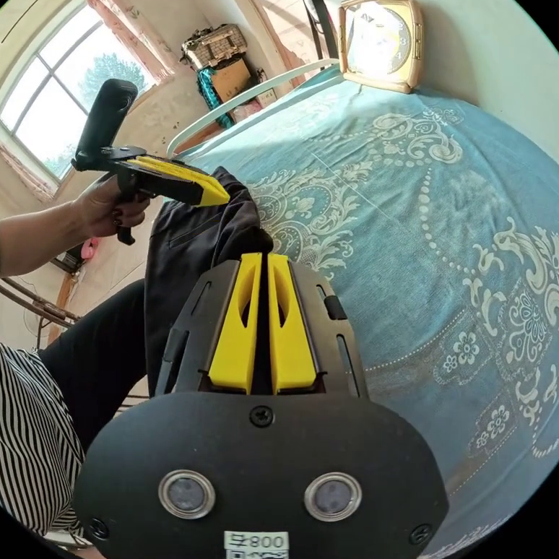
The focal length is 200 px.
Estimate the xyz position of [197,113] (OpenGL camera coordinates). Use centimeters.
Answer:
(-115.1, 239.1, -216.0)

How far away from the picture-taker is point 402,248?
27.2cm

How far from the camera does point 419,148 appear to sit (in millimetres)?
330

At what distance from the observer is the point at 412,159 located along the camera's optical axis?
326 mm

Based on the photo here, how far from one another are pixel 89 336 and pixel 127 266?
183.0cm

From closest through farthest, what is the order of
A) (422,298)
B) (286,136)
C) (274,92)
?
(422,298) < (286,136) < (274,92)

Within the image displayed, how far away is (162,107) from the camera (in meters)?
1.867

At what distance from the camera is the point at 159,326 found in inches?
12.54

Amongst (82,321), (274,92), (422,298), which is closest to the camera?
(422,298)

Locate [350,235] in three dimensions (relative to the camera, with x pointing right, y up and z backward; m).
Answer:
(0.116, 0.070, -0.314)

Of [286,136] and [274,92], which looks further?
[274,92]

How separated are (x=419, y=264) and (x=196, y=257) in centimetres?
37.8

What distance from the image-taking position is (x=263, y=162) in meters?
0.494

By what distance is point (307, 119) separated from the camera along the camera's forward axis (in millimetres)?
531

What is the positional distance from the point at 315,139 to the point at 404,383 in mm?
560

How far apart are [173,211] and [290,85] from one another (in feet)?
6.711

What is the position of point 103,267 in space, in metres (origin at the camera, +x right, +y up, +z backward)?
(-2.287, 0.102, -2.023)

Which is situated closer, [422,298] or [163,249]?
[422,298]

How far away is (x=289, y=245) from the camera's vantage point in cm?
34.7

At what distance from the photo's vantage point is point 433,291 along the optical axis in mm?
232

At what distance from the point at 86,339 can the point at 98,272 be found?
2.670m

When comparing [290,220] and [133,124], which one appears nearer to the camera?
[290,220]

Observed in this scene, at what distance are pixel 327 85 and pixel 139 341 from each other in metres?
1.133
